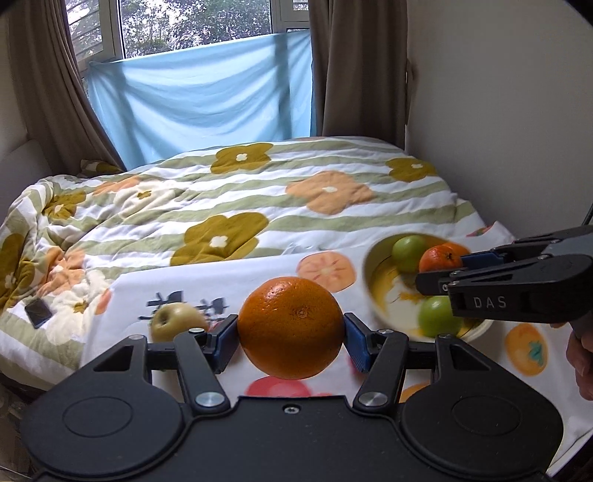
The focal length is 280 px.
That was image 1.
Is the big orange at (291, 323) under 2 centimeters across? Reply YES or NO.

NO.

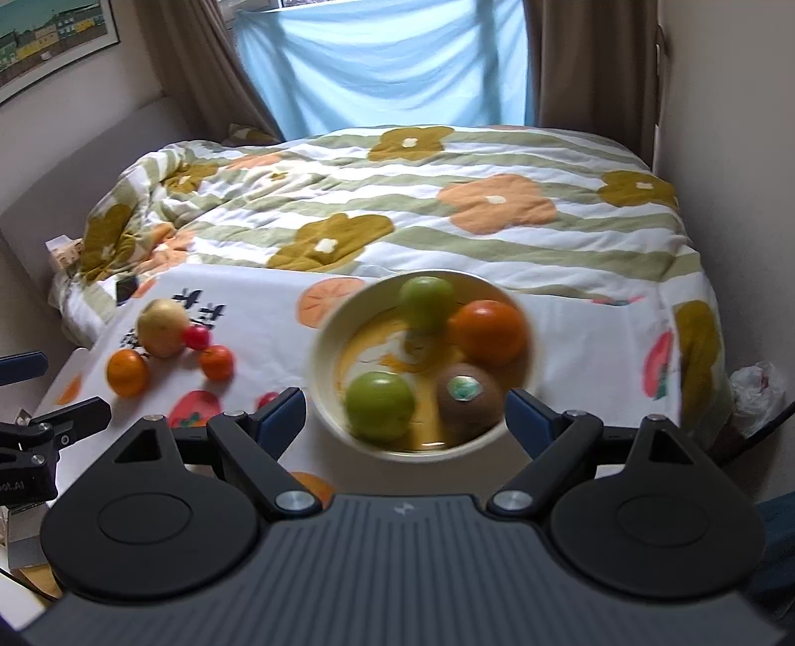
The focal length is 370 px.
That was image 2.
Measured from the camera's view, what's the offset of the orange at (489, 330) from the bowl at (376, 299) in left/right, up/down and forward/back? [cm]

right 9.6, down 2.6 and back 8.5

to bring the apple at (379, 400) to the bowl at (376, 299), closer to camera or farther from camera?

farther

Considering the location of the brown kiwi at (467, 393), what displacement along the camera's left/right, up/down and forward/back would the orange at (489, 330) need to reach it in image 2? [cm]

left 2.3, down 4.3 and back 3.3

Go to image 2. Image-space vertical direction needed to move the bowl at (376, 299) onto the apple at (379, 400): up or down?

down

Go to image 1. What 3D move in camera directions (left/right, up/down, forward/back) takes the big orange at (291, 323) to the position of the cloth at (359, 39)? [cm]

right 33.7, up 112.0 and forward 91.5

